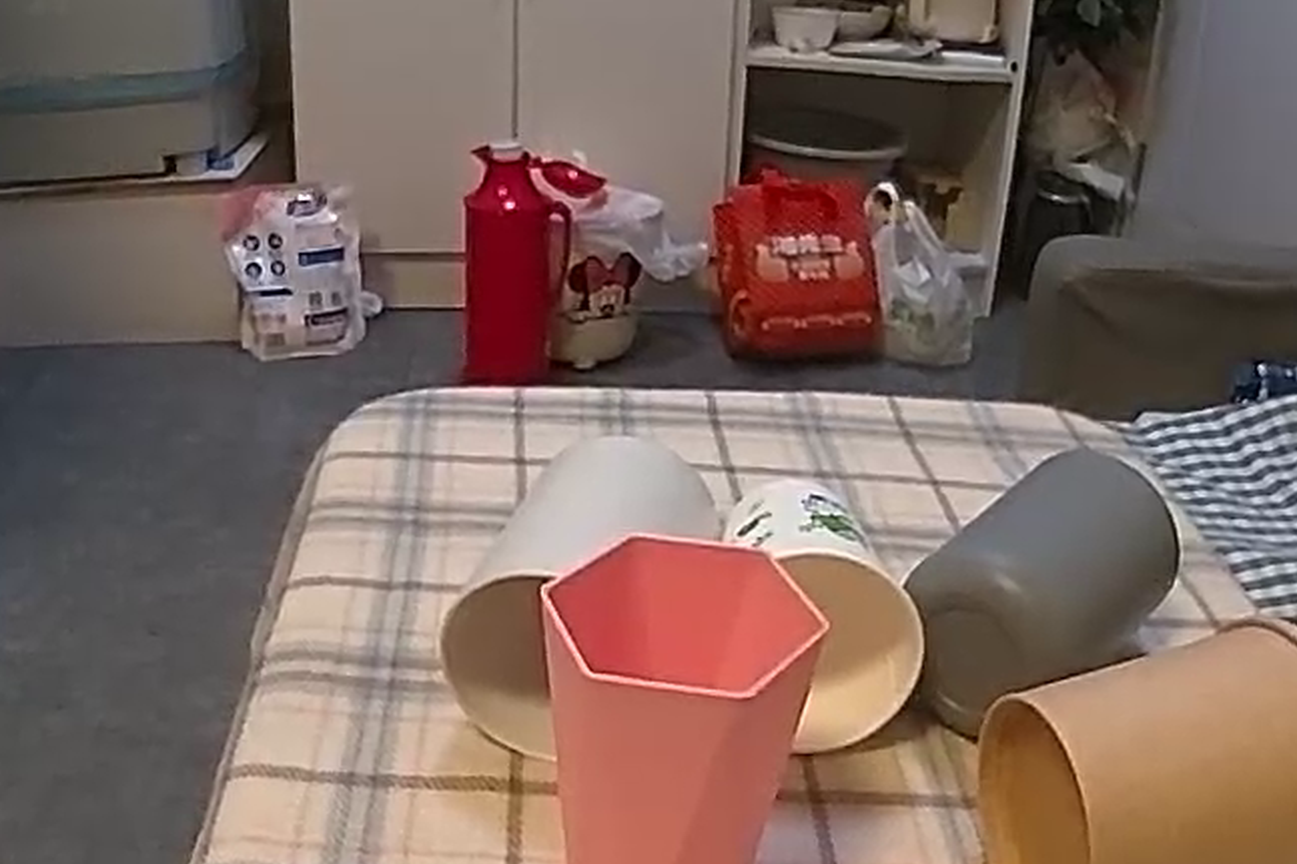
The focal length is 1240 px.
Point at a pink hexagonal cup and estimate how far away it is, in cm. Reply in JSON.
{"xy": [670, 702], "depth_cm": 27.4}
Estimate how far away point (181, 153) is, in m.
1.76
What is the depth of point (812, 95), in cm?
201.0
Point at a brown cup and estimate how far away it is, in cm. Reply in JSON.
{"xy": [1203, 774], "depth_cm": 28.3}
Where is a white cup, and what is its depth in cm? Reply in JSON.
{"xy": [881, 638], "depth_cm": 37.6}
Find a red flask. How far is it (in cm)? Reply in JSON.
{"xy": [514, 231], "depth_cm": 161.1}
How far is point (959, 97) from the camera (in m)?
2.01
